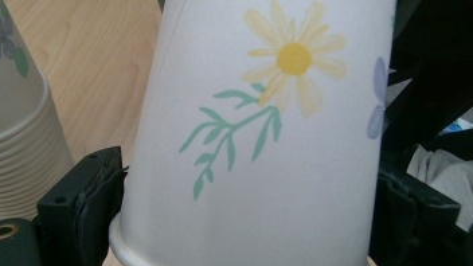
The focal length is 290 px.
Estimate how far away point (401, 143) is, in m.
0.423
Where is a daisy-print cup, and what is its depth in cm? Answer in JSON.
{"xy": [241, 227], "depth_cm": 6.2}
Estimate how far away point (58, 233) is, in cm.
7.0
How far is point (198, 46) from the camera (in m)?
0.064
